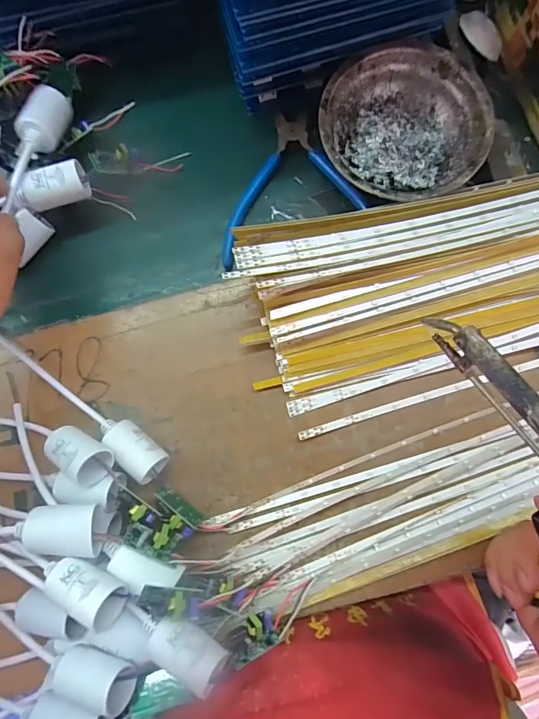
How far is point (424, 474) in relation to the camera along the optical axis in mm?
311

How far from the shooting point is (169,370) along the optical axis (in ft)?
1.093

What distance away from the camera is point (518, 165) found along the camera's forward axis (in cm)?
34.1

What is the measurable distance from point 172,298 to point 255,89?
186 mm

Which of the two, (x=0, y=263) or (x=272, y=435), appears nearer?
(x=0, y=263)

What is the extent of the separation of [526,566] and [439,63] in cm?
36.4

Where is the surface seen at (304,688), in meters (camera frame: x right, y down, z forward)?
(0.021, 0.195, 0.247)

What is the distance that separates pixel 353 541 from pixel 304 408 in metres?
0.104

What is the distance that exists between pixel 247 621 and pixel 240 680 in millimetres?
31

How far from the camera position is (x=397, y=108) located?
1.156 ft

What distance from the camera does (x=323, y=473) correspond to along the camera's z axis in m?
0.313

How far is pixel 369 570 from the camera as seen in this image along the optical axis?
29.7cm

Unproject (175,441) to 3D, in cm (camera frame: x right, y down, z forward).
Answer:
(-7.3, 6.4, 32.4)

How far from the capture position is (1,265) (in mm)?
264

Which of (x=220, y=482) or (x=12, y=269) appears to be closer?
(x=12, y=269)

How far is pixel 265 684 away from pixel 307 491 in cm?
12.0

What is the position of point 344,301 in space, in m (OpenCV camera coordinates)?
(0.053, -0.041, 0.296)

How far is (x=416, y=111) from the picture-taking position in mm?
352

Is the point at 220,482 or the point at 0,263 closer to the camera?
the point at 0,263

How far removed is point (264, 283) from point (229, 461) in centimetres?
14.0

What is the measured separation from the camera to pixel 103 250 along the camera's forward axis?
34.9 cm
